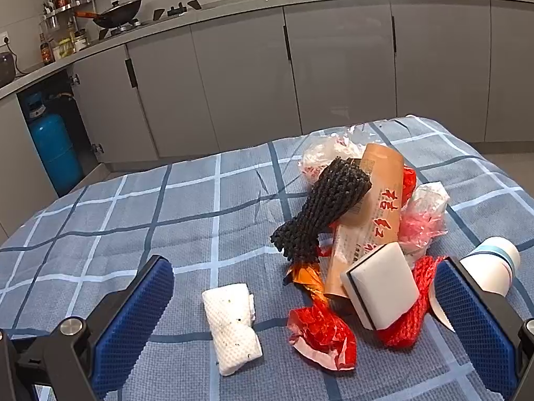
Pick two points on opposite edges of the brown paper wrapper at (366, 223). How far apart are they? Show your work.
Real size ≈ 5.5 cm
Edges: (343, 215), (397, 235)
Apparent size = √((397 − 343)² + (235 − 215)²) = 58 px
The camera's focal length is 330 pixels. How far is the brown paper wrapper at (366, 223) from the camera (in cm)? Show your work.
Distance from the camera = focal length × real size ÷ apparent size = 330 × 5.5 ÷ 58 = 31.3 cm
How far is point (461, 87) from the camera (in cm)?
122.2
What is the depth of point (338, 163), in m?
0.29
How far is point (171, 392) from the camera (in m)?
0.23
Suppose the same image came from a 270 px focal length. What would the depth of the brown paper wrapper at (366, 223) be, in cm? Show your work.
Distance from the camera = focal length × real size ÷ apparent size = 270 × 5.5 ÷ 58 = 25.6 cm
